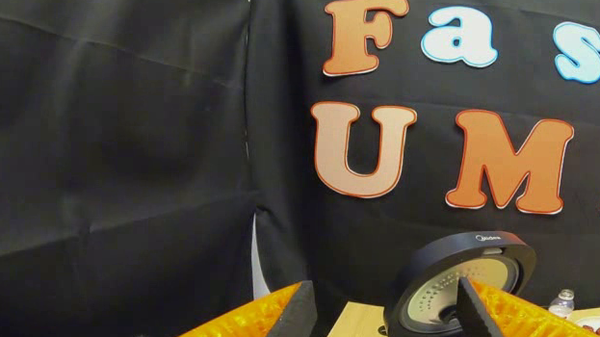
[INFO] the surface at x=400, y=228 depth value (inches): 33
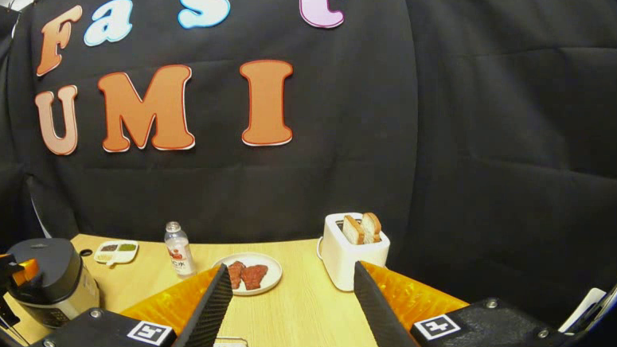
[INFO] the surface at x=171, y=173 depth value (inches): 29
